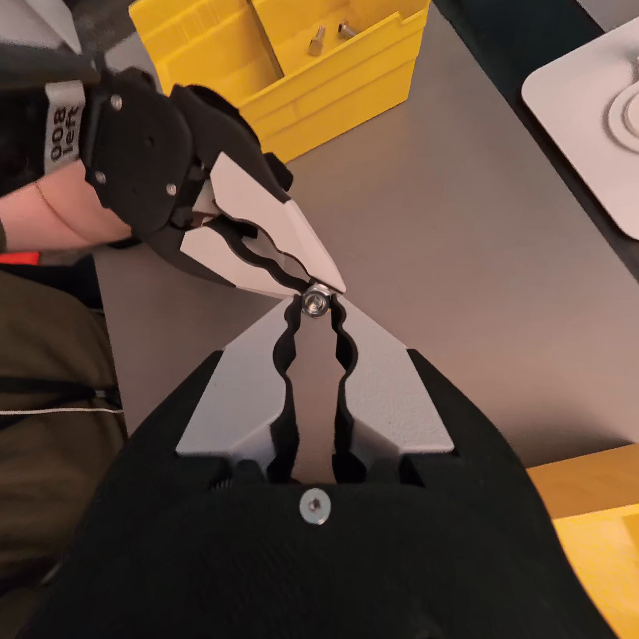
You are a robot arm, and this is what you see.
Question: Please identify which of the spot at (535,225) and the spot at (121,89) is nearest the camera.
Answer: The spot at (121,89).

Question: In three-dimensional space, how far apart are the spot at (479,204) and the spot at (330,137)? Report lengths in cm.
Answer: 19.8 cm.

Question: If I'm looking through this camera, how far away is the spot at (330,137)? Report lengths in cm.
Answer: 34.1 cm.

